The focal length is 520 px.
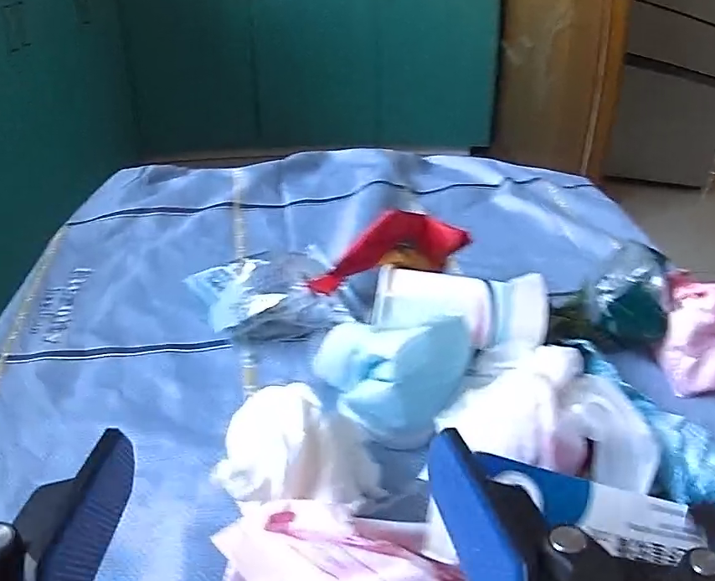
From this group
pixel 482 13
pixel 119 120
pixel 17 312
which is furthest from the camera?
pixel 482 13

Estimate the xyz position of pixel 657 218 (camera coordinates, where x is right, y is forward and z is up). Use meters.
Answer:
(1.100, 1.629, 0.263)

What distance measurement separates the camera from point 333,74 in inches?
63.96

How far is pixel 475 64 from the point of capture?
1.656m

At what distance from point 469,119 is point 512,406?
1753 millimetres

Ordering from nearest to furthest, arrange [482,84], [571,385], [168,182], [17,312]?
[571,385]
[17,312]
[168,182]
[482,84]

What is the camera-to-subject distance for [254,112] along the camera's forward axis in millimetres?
1664

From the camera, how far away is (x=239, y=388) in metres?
0.267

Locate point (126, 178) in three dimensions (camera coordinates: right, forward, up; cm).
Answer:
(-22.3, 45.8, 11.2)

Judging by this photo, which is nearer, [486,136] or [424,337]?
[424,337]

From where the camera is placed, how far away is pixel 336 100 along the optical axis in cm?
168.0

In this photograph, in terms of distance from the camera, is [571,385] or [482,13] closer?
[571,385]

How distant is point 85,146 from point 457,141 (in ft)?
4.166

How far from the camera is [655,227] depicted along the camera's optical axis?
5.135ft

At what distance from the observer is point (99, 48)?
121.4 centimetres

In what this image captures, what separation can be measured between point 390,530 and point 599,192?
460mm

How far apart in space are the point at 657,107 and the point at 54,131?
1.966 meters

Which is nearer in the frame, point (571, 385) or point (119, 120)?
point (571, 385)

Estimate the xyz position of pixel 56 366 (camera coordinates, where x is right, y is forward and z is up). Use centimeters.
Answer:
(-17.8, 26.7, -4.5)

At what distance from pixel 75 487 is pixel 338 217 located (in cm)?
35.3

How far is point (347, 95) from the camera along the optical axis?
167.4 centimetres

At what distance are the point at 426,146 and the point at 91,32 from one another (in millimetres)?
1194

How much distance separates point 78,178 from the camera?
1.139 meters
